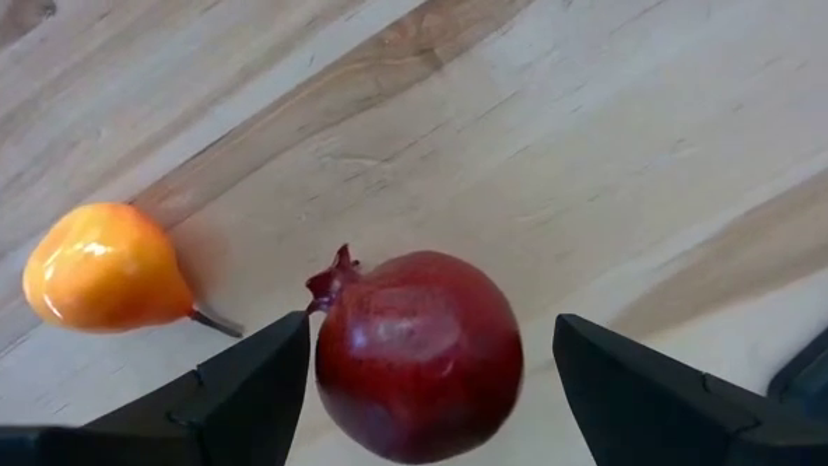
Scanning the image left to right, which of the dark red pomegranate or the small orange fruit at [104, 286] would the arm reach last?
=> the dark red pomegranate
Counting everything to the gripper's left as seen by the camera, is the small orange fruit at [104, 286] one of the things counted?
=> yes
